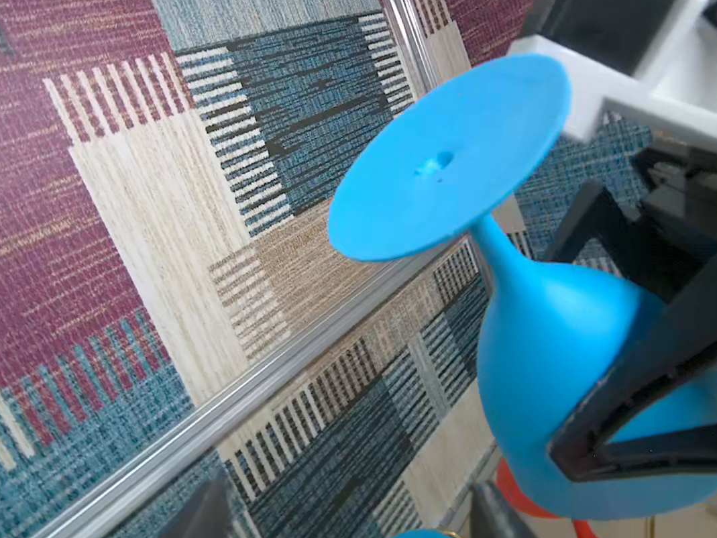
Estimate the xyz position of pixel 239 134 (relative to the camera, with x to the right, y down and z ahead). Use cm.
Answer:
(-14.5, -15.4, 53.6)

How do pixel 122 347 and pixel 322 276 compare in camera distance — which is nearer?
pixel 122 347

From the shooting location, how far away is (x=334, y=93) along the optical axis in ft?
2.109

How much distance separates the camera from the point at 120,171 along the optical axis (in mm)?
443

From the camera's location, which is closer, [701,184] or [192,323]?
[701,184]

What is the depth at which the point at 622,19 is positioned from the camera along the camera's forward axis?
0.124 meters

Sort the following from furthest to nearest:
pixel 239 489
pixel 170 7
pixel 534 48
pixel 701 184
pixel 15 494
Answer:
pixel 239 489 > pixel 170 7 > pixel 15 494 > pixel 701 184 > pixel 534 48

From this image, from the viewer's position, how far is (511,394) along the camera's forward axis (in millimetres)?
159

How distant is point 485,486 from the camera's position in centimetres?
9.0

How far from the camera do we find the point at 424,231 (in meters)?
0.108

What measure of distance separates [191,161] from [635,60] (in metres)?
0.456

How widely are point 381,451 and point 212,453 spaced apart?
262mm

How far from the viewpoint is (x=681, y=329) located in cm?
12.9

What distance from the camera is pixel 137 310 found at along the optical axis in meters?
0.453

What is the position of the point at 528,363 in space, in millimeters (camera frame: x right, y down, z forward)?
(56, 29, 152)

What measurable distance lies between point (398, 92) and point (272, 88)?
0.835 feet

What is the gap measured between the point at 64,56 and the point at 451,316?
2.115 feet

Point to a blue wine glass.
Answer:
(531, 338)
